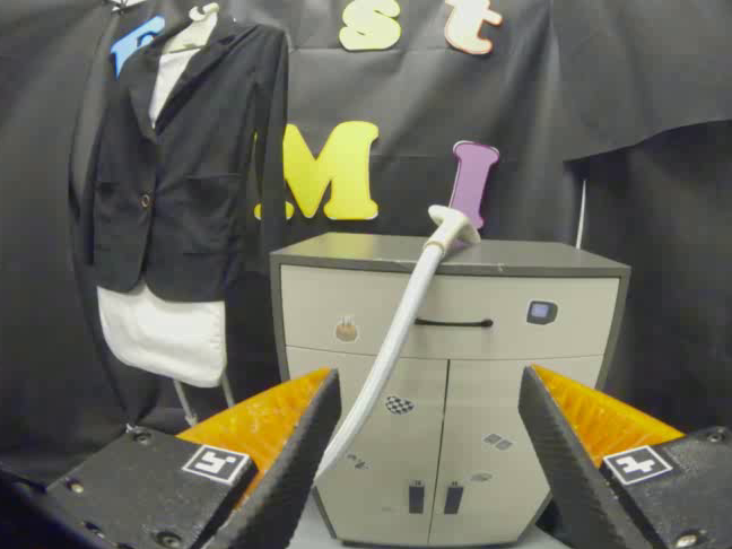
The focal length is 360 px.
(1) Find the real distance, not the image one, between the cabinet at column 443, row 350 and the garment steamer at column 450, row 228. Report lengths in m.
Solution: about 0.204 m
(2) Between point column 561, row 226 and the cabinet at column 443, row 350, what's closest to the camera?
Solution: the cabinet at column 443, row 350
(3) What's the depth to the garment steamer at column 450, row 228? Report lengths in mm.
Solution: about 518 mm
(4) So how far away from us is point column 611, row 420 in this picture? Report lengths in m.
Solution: about 0.090 m
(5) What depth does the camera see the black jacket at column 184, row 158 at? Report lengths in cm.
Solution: about 57.4 cm
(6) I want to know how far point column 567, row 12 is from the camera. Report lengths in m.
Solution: about 0.670 m
